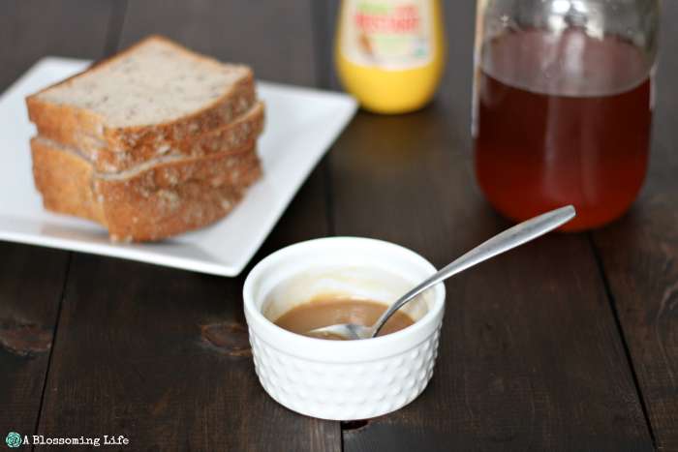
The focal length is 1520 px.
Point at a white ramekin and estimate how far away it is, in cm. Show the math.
Location: (342, 361)
Edges: (245, 286), (431, 369)
Size in pixels = sqrt((431 - 245)^2 + (369 - 286)^2) = 204 px
Real size: about 8.9 cm
Distance from the camera = focal length * real size / size in pixels = 1520 * 8.9 / 204 = 66.3 cm
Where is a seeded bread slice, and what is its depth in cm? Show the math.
Location: (142, 98)
Edges: (30, 115), (253, 82)
Size in pixels = sqrt((253 - 30)^2 + (115 - 82)^2) = 225 px
Real size: about 12.0 cm
Distance from the camera = focal length * real size / size in pixels = 1520 * 12.0 / 225 = 81.1 cm
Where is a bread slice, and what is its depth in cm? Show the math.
Location: (143, 190)
Edges: (37, 188), (258, 178)
Size in pixels = sqrt((258 - 37)^2 + (188 - 178)^2) = 221 px
Real size: about 11.5 cm
Distance from the camera = focal length * real size / size in pixels = 1520 * 11.5 / 221 = 79.1 cm
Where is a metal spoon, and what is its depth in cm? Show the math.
Location: (457, 267)
Edges: (316, 335), (573, 207)
Size in pixels = sqrt((573 - 316)^2 + (335 - 207)^2) = 287 px
Real size: about 12.7 cm
Distance from the camera = focal length * real size / size in pixels = 1520 * 12.7 / 287 = 67.3 cm
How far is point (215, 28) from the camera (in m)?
1.068
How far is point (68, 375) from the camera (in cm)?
69.7
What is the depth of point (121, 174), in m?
0.771
